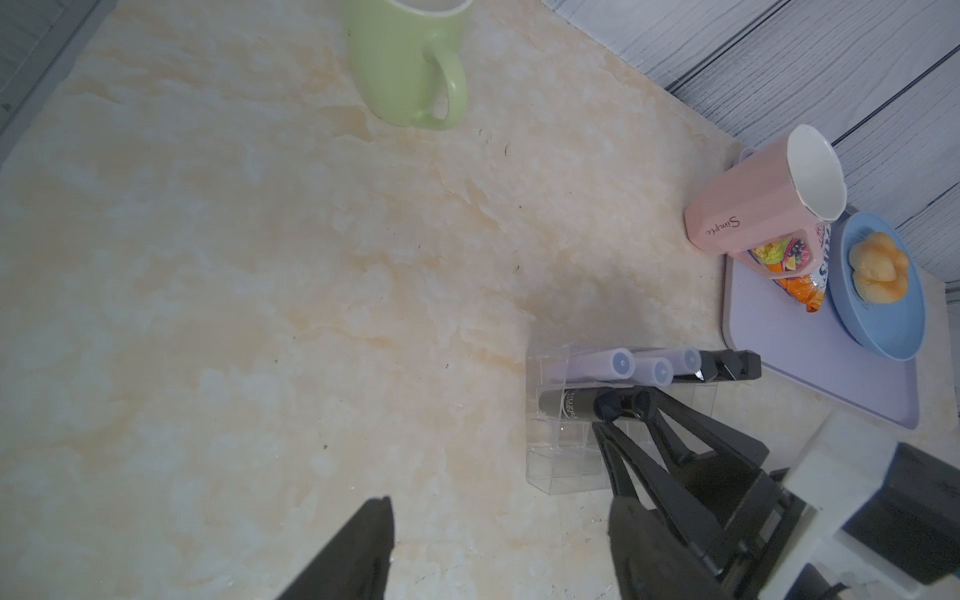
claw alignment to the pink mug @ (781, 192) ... right: 9.5 inches; up: 1.9 inches
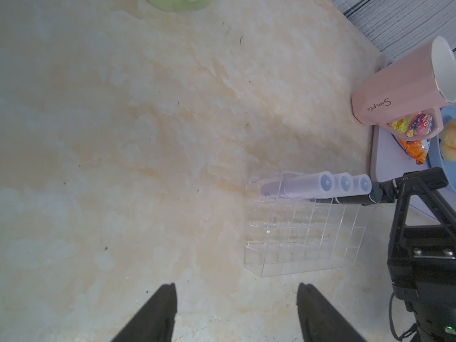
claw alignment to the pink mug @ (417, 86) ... right: 9.4 inches; up: 3.1 inches
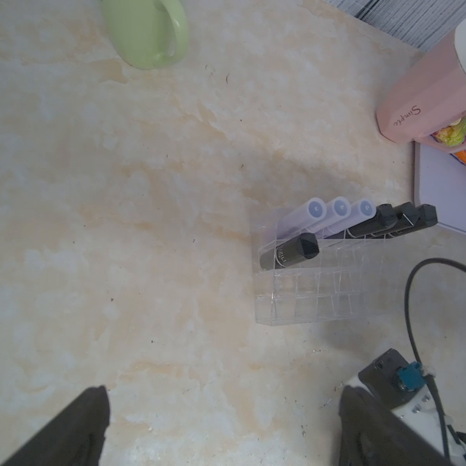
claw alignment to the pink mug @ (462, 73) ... right: 9.6 inches; up: 4.5 inches
